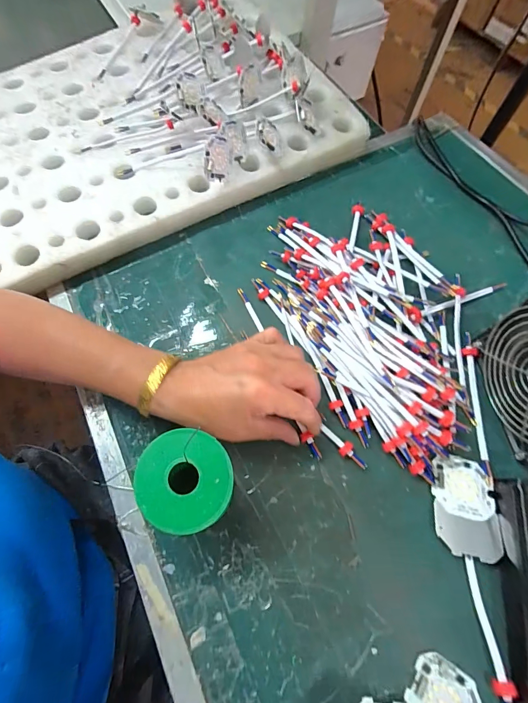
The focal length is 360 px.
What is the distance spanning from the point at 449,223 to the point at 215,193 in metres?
0.285

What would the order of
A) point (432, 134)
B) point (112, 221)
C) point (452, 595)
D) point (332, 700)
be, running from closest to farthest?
point (332, 700) → point (452, 595) → point (112, 221) → point (432, 134)

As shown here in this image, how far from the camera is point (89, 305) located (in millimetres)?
374

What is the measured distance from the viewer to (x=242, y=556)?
0.959 feet

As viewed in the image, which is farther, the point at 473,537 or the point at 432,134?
the point at 432,134

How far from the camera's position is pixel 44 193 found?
0.385m

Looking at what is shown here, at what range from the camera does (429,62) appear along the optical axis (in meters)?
1.049

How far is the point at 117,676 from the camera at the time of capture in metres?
0.338

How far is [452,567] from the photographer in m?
0.299

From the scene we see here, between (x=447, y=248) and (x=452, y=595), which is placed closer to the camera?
(x=452, y=595)

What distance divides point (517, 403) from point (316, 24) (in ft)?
2.120

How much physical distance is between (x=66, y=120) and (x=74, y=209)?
15.8 centimetres

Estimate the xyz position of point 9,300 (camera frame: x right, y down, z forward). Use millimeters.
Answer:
(-220, -44, 281)

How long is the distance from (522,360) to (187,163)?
395 millimetres

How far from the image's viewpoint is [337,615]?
283mm

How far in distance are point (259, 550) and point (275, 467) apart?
0.066 meters

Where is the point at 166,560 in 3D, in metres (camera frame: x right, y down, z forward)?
(-0.081, 0.168, 0.286)

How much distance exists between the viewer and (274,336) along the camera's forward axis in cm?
31.9

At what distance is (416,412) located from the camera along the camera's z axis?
12.51 inches

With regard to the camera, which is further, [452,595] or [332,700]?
[452,595]

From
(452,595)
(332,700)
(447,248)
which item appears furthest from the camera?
(447,248)

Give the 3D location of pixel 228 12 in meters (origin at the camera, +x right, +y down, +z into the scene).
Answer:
(-0.056, -0.515, 0.518)

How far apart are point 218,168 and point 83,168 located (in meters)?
0.169
